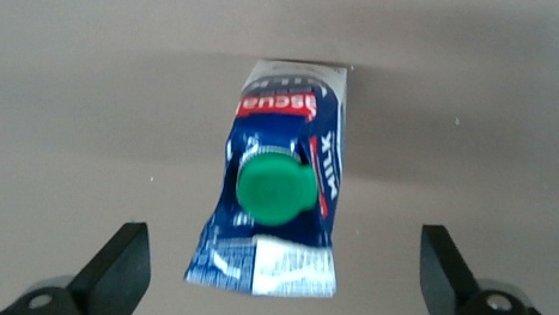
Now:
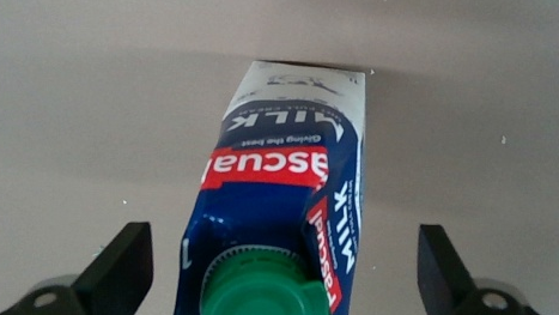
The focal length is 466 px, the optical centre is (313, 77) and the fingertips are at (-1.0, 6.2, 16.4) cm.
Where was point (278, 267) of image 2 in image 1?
[285, 159]
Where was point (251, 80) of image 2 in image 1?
[259, 69]
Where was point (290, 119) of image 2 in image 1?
[291, 82]
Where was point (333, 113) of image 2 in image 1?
[321, 82]
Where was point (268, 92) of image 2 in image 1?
[274, 71]
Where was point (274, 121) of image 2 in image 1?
[280, 84]
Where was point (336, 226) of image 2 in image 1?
[323, 162]
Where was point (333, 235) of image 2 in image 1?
[321, 167]
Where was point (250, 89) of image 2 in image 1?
[260, 72]
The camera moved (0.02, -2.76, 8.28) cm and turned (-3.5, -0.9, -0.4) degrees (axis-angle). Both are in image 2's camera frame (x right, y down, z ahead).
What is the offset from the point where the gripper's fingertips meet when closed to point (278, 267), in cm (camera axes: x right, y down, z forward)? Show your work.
Same point in image 1: (285, 159)
Lens distortion: small
Without the rotation = (285, 159) rotated by (3.5, 0.9, 0.4) degrees = (292, 130)
Shift in y = 130 − 267 = -137 px
Pixels from centre = 130 − 77 = 53 px
Depth = (focal length × move down − pixels from centre × move ahead) ÷ shift = (466 × (-2.76) − 53 × 8.28) ÷ (-137) = (-1286.16 − 438.84) ÷ (-137) = -1725 ÷ (-137) = 12.6 cm
Right of the camera = (x − centre x) × depth ÷ focal length = (278 − 313) × 12.6 ÷ 466 = -0.9 cm
Down from the camera = (y − centre y) × depth ÷ focal length = (267 − 77) × 12.6 ÷ 466 = 5.1 cm
Offset = (right, down, depth) − fingertips = (-0.9, 5.1, 12.6) − (-1.0, 6.2, 16.4) = (0.1, -1.1, -3.8) cm
Between the fingers? maybe
